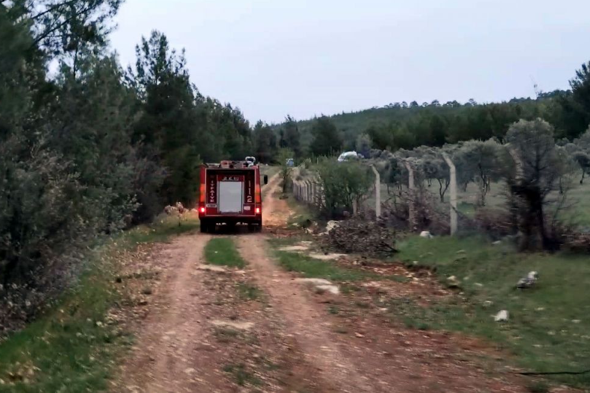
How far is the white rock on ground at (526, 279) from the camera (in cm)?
1132.8
